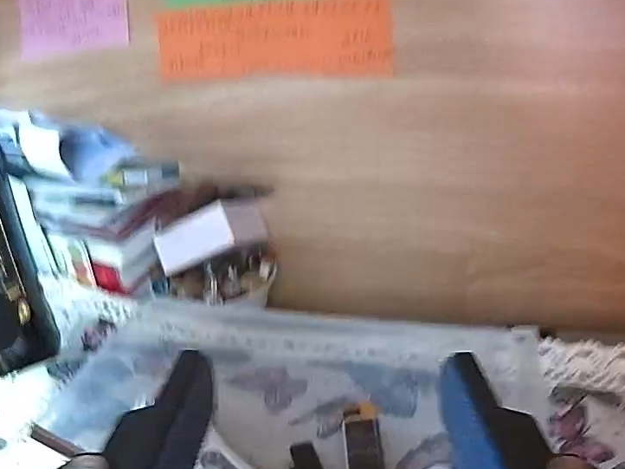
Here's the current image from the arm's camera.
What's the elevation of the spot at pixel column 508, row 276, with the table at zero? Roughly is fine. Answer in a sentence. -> The spot at pixel column 508, row 276 is 31 millimetres above the table.
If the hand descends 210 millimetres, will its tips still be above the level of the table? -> No.
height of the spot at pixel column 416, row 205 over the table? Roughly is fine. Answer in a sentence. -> The spot at pixel column 416, row 205 is 87 millimetres above the table.
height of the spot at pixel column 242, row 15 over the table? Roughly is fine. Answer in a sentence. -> Relative to the table, the height of the spot at pixel column 242, row 15 is 244 millimetres.
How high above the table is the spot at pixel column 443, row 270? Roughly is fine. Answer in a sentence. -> The spot at pixel column 443, row 270 is 31 millimetres above the table.
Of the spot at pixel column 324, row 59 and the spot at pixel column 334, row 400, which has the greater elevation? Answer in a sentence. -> The one that's higher is the spot at pixel column 324, row 59.
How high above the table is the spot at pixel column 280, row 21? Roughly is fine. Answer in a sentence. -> Measured up from the table, the spot at pixel column 280, row 21 is at 237 millimetres.
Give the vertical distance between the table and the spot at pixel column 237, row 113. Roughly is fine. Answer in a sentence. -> Measured up from the table, the spot at pixel column 237, row 113 is at 161 millimetres.
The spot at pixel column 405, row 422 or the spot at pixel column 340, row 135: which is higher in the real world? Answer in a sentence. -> The one that's higher is the spot at pixel column 340, row 135.
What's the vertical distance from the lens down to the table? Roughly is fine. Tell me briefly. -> The lens's height over the table is 255 millimetres.
